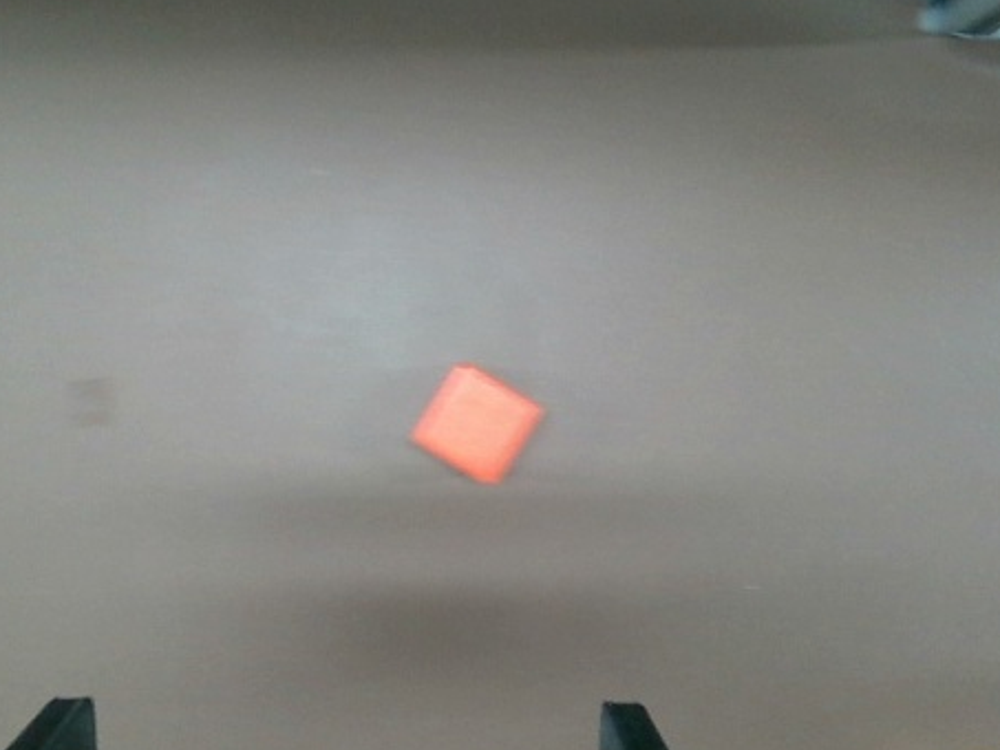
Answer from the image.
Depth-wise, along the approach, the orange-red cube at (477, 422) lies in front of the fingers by 11.8in.
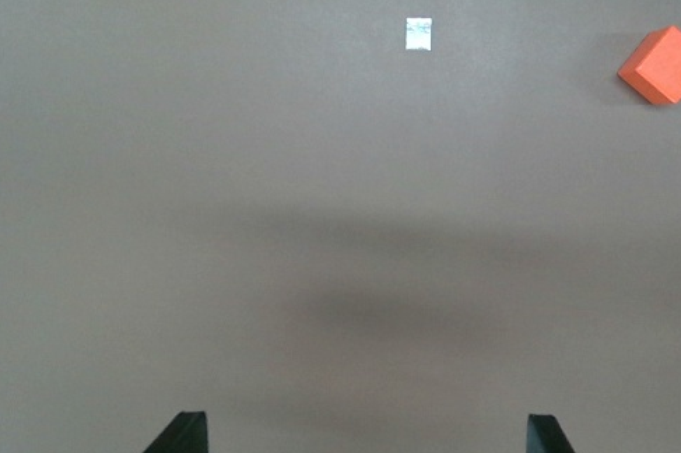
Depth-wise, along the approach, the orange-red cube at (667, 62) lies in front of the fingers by 12.7in.
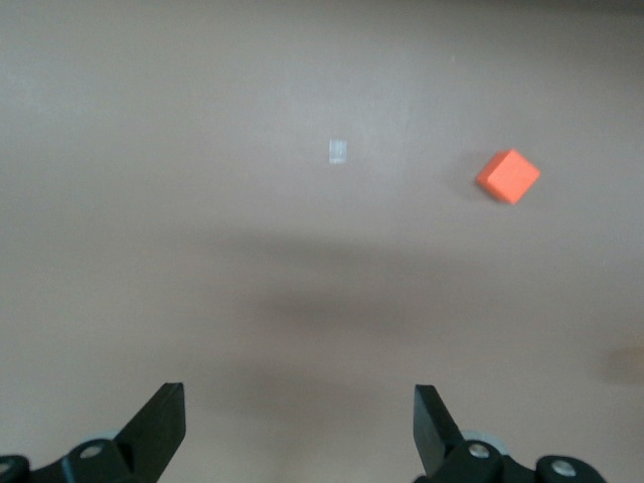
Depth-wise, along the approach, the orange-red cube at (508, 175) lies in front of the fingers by 13.3in.
